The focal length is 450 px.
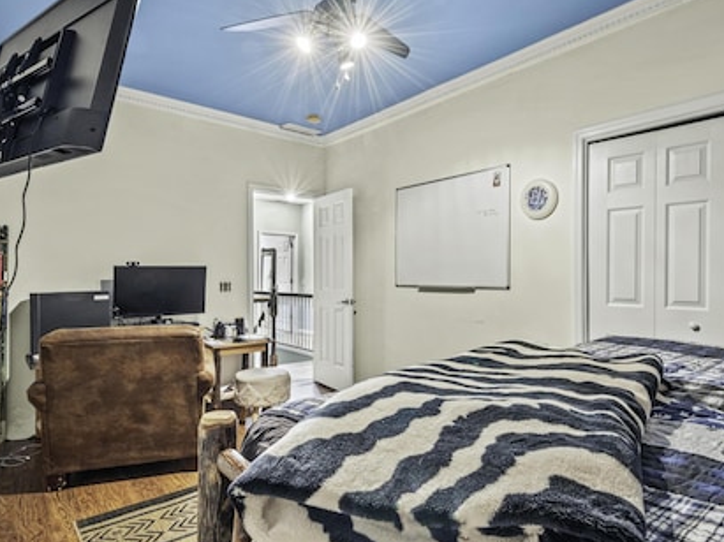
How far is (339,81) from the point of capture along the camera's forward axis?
3.59m

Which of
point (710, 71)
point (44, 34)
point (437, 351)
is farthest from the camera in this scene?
point (437, 351)

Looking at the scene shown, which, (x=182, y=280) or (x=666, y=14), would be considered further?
(x=182, y=280)

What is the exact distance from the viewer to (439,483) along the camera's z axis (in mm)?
618

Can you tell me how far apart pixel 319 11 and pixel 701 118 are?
2128 millimetres

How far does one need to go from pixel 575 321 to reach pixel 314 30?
2344 mm

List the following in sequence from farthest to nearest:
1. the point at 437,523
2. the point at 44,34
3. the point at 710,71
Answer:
the point at 710,71 > the point at 44,34 > the point at 437,523

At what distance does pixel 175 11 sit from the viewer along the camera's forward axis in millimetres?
2796

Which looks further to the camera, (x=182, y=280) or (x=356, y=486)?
(x=182, y=280)

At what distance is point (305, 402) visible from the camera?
1.21m

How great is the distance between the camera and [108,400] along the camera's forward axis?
2.57m

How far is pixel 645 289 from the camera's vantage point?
2.60 metres

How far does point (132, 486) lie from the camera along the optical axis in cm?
260

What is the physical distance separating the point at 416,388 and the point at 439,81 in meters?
3.32

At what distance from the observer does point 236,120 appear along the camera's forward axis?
4556 millimetres

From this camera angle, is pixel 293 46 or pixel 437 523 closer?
pixel 437 523

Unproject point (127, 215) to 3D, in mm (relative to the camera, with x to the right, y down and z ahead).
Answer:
(-1996, -471, 4004)

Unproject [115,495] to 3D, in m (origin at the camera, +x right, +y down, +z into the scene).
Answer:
(-1.33, 1.22, 2.49)

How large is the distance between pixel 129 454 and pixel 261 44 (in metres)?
2.71

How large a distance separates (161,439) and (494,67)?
3369mm

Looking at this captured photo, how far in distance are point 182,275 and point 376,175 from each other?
2.06 metres

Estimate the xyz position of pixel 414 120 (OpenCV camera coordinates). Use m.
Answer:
(0.49, -1.36, 4.14)

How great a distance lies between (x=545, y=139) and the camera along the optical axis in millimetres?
3110
